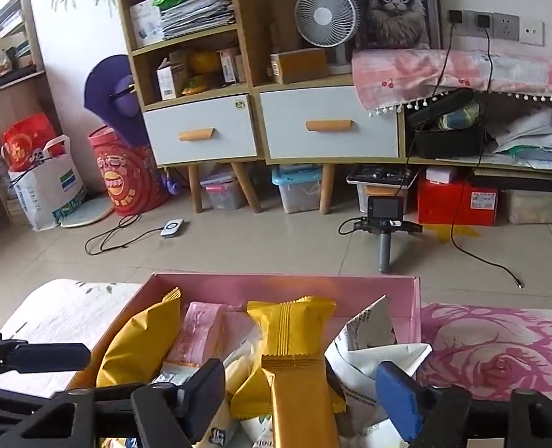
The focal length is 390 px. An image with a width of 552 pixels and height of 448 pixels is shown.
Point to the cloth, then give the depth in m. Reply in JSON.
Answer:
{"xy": [507, 366], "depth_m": 0.244}

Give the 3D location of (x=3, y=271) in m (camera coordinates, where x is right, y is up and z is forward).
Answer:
(-1.157, -0.153, 1.321)

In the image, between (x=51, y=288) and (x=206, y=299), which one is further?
(x=51, y=288)

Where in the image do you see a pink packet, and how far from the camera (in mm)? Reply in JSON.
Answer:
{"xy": [199, 340], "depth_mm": 293}

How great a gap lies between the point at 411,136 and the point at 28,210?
1595mm

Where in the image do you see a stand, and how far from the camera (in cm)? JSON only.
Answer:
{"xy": [385, 216], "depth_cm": 88.3}

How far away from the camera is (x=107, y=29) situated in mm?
1308

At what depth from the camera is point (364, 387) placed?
0.210 m

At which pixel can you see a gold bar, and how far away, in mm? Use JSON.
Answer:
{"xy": [300, 376], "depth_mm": 217}

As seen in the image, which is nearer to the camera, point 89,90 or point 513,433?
point 513,433

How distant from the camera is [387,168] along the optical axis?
40.94 inches

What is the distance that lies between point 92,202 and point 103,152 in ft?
1.333

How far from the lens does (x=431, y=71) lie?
856mm

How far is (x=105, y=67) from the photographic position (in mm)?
1179

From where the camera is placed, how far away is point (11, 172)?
1415 mm

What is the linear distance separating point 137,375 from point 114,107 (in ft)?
3.866

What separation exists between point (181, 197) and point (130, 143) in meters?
0.305

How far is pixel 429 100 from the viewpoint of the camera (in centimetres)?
87.6

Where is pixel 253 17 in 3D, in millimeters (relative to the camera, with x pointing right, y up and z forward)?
(-72, 582, 971)

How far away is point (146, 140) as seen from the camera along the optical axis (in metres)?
1.290

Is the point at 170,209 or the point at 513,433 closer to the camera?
the point at 513,433
